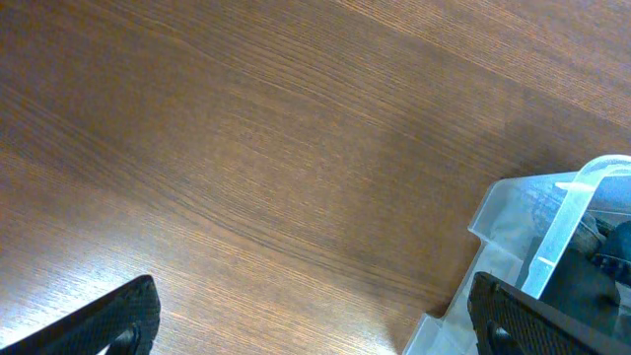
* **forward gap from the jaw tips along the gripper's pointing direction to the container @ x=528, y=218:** 6.6 inches
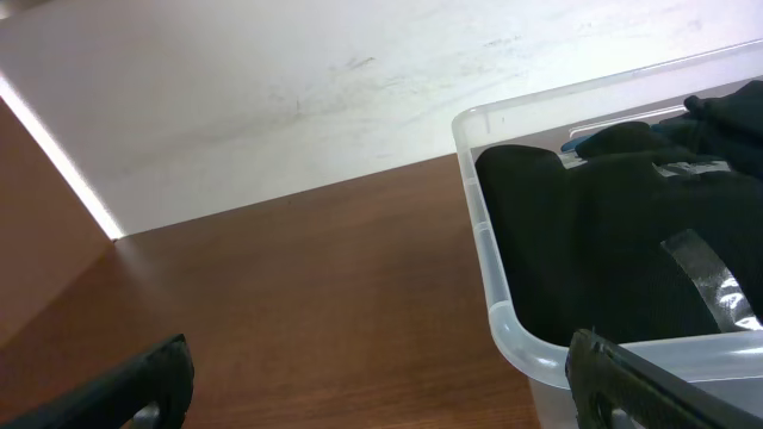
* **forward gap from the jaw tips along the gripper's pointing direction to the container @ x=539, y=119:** 10.9 inches
